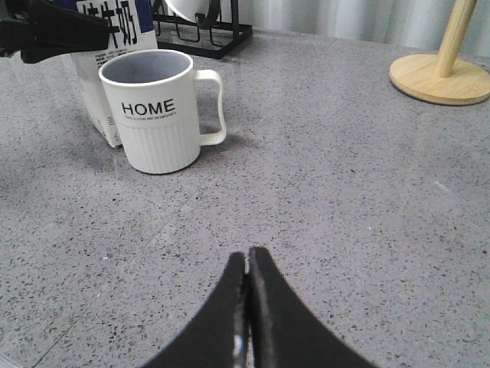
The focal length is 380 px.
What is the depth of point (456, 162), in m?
0.387
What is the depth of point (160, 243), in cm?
30.1
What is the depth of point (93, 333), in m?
0.242
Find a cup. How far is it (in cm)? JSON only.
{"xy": [148, 83], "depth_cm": 29.9}
